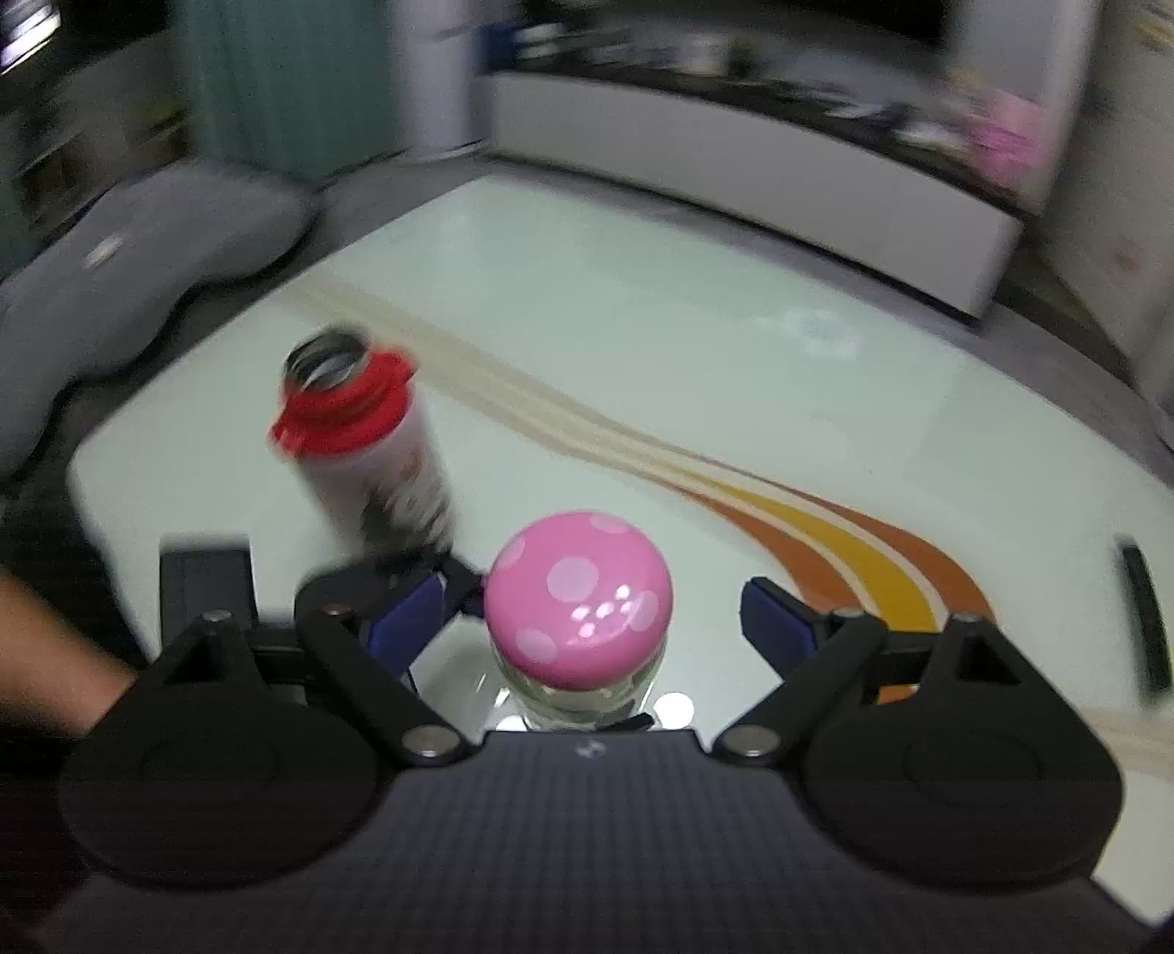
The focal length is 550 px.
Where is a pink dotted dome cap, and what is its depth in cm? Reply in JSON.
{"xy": [580, 591], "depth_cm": 16.7}
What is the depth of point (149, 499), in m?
0.335
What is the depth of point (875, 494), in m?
0.355
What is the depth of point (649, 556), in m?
0.179
